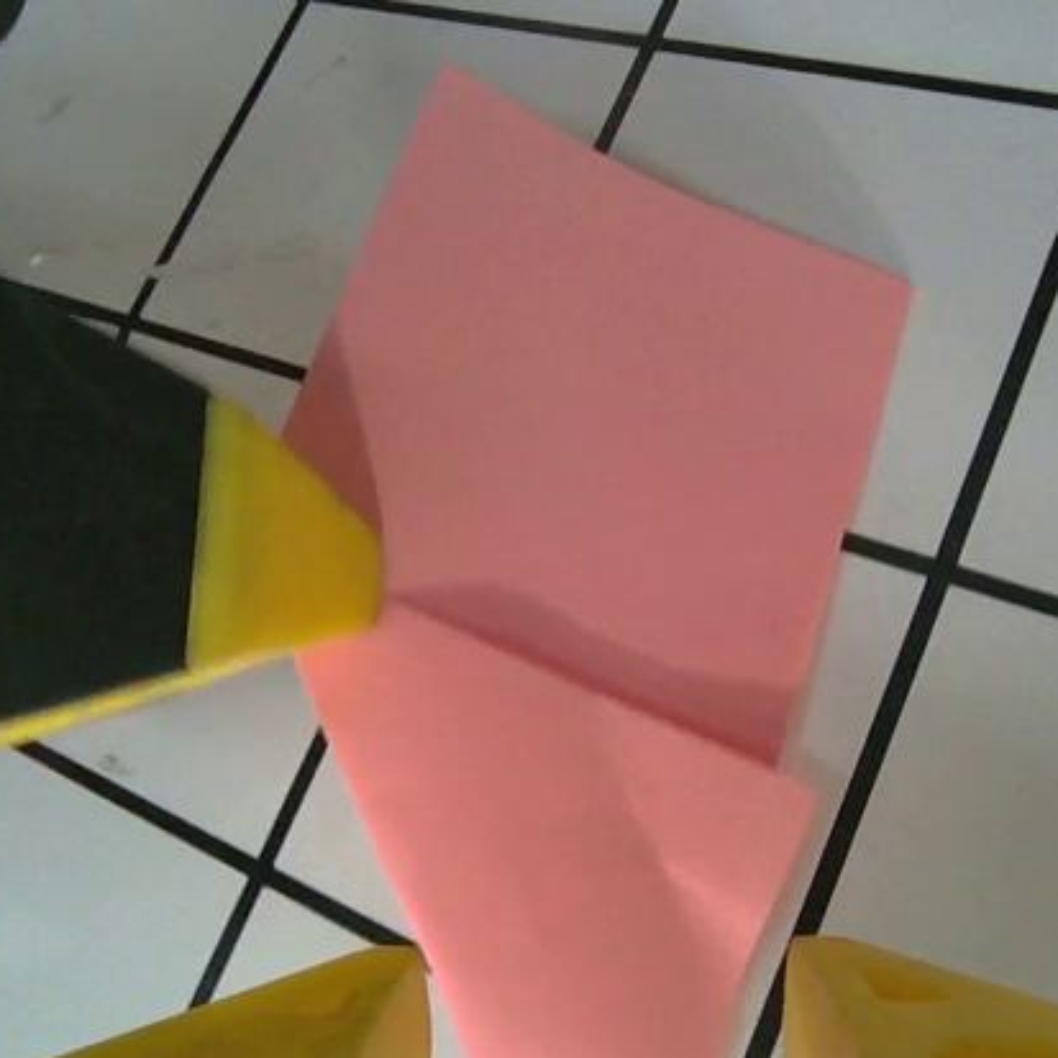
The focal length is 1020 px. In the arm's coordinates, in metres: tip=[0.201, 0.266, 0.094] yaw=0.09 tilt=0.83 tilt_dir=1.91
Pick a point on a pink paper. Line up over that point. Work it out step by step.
Pink paper: pixel (590, 859)
Where the gripper would land: (729, 986)
Offset right in the picture: about -0.022 m
Offset up in the picture: about 0.022 m
Picture right, in the arm's axes = (cos(yaw), sin(yaw)) = (cos(0.09), sin(0.09)) = (0.996, 0.090)
Picture up, in the arm's axes = (-sin(yaw), cos(yaw)) = (-0.090, 0.996)
Move = offset right * picture right + offset up * picture up = -0.022 * (0.996, 0.090) + 0.022 * (-0.090, 0.996) = (-0.024, 0.020) m
Goal = tip + move = (0.201, 0.266) + (-0.024, 0.020) = (0.177, 0.286) m
Length of the move = sqrt((-0.024)^2 + 0.020^2) = 0.031 m
Already lined up (within 0.02 m)? 0.031 >= 0.02, so no
